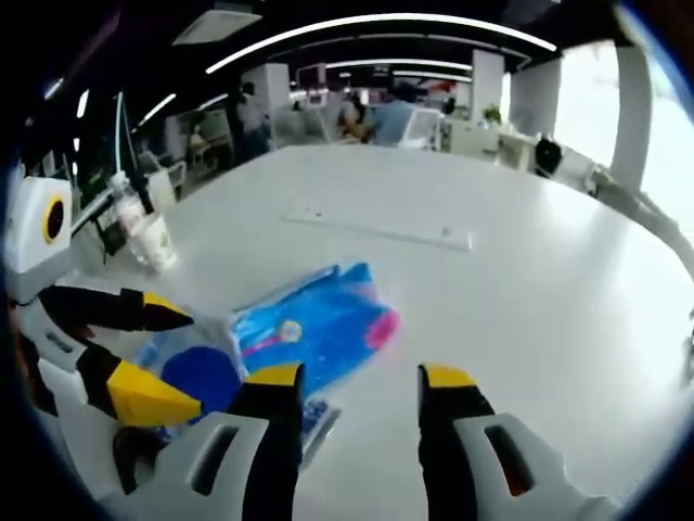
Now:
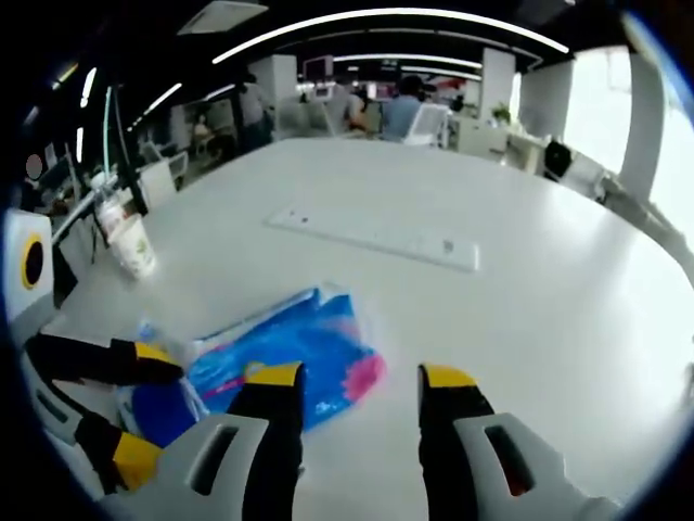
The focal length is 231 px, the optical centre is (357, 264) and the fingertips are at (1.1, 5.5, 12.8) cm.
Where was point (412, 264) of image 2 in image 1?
[416, 246]
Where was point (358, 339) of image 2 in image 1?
[376, 300]
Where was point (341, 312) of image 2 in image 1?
[360, 279]
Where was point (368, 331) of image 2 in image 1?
[384, 293]
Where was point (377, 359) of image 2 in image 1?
[393, 314]
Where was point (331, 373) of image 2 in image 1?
[353, 330]
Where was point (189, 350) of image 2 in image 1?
[224, 322]
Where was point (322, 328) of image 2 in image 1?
[345, 292]
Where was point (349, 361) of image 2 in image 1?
[369, 319]
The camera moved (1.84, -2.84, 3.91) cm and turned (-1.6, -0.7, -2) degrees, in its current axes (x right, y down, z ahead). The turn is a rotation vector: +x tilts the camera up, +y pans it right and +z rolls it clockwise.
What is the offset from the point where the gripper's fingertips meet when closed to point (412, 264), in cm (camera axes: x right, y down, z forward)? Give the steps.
In image 1: (416, 246)
Lens distortion: small
With the camera's turn undone = (416, 246) rotated by (1.6, 0.7, 2) degrees = (420, 242)
Shift in y = 242 - 264 = -22 px
Pixels from centre = 242 - 264 = -22 px
Depth = (focal length · move down - pixels from centre · move ahead) / shift = (231 · (-2.84) - (-22) · 3.91) / (-22) = (-656.04 - (-86.02)) / (-22) = -570.02 / (-22) = 25.9 cm
Right of the camera = (x - centre x) · depth / focal length = (412 - 357) · 25.9 / 231 = 6.2 cm
Down from the camera = (y - centre y) · depth / focal length = (264 - 264) · 25.9 / 231 = 0.0 cm
Offset = (right, down, depth) - fingertips = (6.2, 0.0, 25.9) - (1.1, 5.5, 12.8) = (5.1, -5.5, 13.1) cm
Would the fingertips close on that exact spot? no
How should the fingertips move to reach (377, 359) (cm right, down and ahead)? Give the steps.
In image 1: (393, 314)
Lens distortion: too large to triangulate
Depth ≈ 15.3 cm
Right of the camera ≈ 1.4 cm
Down from the camera ≈ 6.8 cm
Offset = (right, down, depth) - fingertips = (1.4, 6.8, 15.3) - (1.1, 5.5, 12.8) = (0.3, 1.3, 2.5) cm
Would the fingertips close on that exact spot? no
